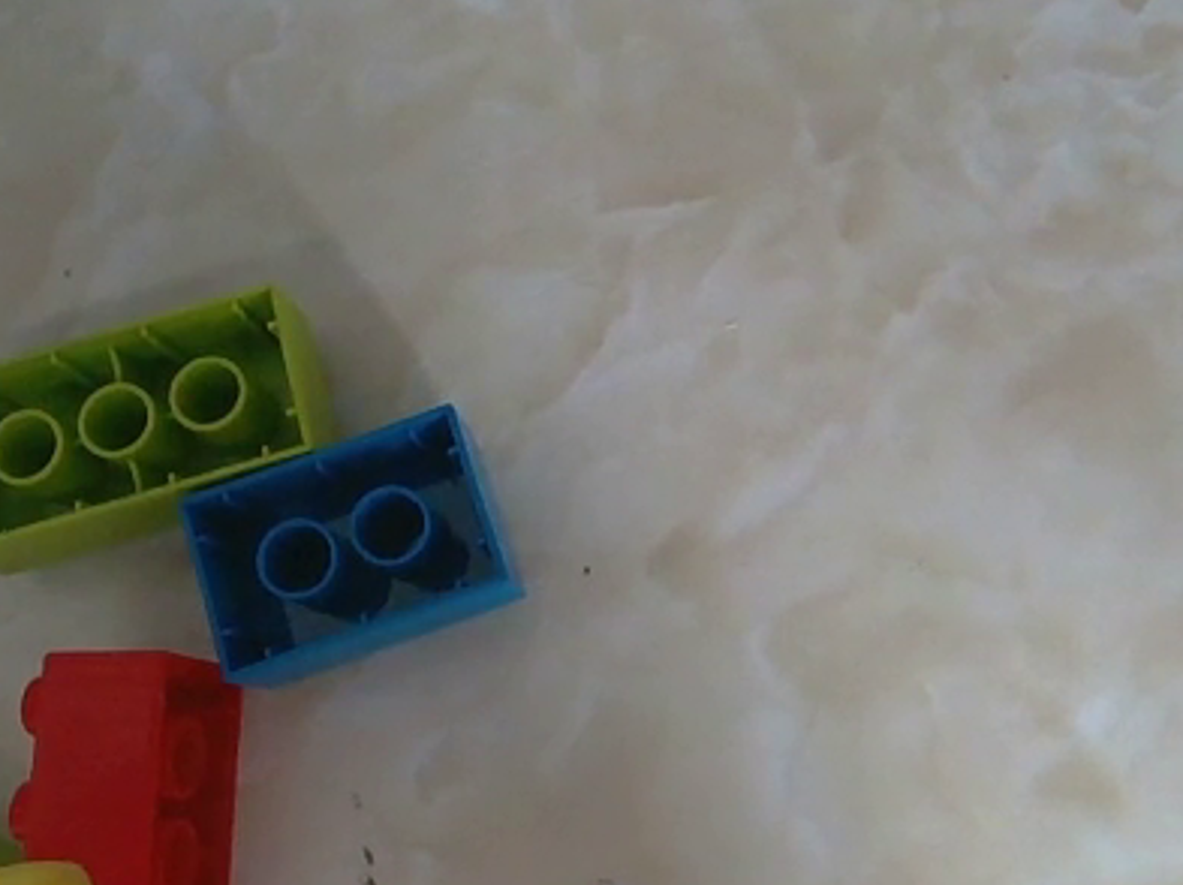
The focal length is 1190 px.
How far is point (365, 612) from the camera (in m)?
0.194
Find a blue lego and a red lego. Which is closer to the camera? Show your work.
Blue lego: pixel (353, 549), depth ~ 19.6 cm
Red lego: pixel (124, 796), depth ~ 17.5 cm
Comparison: 17.5 < 19.6
Answer: red lego
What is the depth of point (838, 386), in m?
0.219
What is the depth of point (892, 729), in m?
0.204
